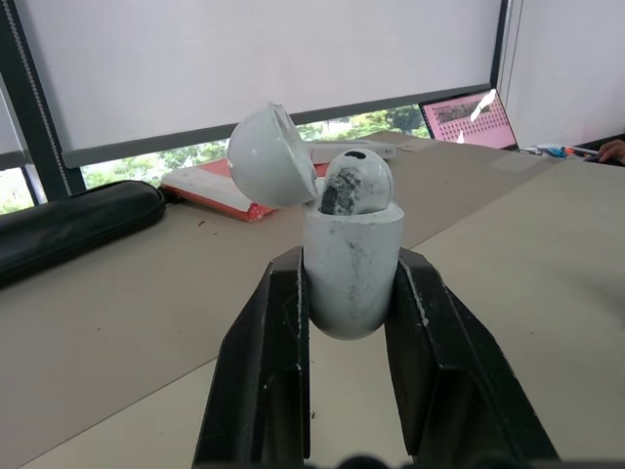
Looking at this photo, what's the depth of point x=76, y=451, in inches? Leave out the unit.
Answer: 7.1
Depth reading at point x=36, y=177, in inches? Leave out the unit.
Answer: 25.0
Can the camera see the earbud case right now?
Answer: Yes
